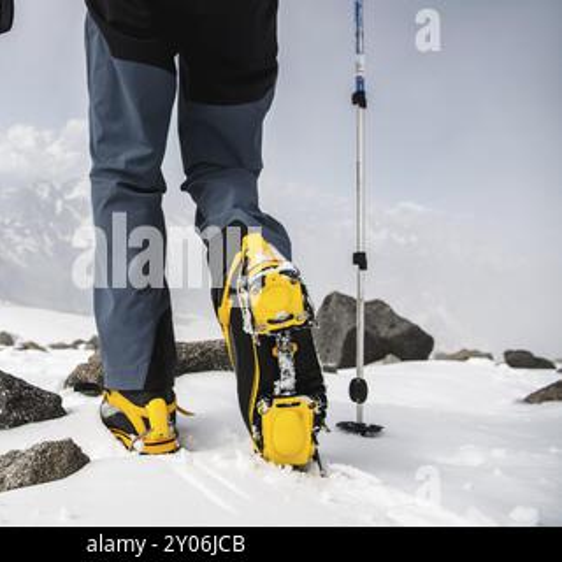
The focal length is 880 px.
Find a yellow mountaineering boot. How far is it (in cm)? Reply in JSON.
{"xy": [273, 353], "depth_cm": 112.9}
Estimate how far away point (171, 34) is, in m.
1.25
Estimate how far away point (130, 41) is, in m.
1.25
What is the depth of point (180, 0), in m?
1.21
